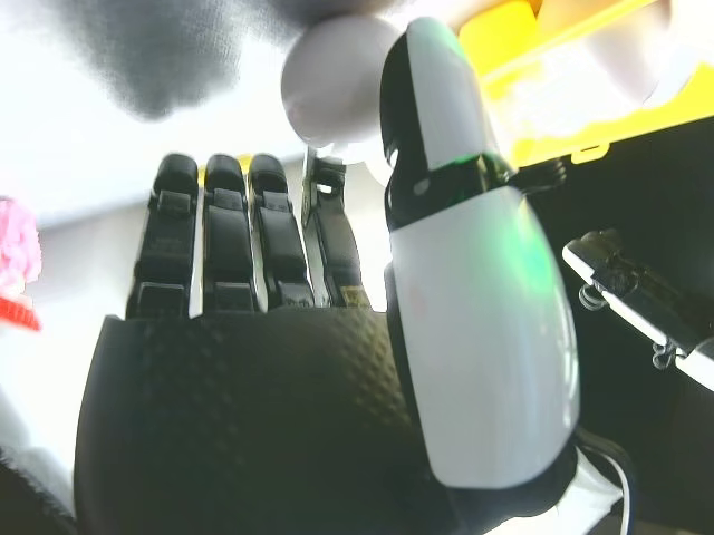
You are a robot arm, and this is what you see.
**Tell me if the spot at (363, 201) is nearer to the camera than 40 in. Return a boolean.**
True

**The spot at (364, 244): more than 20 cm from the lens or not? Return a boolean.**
True

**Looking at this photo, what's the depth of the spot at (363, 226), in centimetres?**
Depth: 40.4 cm.

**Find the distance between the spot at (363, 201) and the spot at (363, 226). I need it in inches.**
Straight line: 1.1 in.

